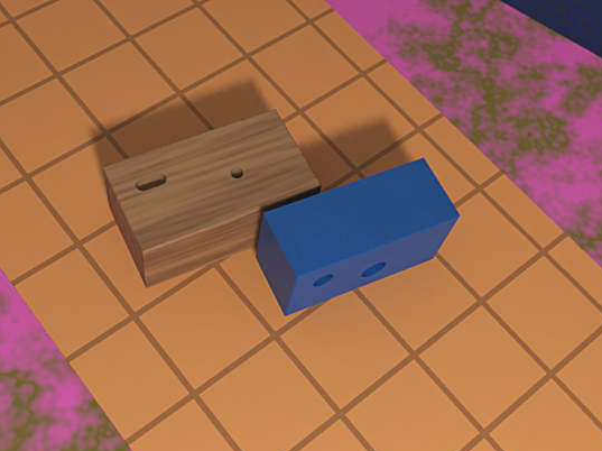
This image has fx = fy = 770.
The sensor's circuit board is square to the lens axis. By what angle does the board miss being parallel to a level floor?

31 degrees.

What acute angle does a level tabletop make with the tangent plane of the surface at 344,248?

0 degrees.

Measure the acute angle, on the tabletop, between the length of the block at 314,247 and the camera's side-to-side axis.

26 degrees.

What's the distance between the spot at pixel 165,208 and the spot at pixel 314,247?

0.06 m.

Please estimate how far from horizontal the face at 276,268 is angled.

90 degrees.

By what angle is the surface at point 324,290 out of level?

89 degrees.

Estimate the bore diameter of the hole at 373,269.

0.01 m.

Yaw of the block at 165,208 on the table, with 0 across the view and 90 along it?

27 degrees.

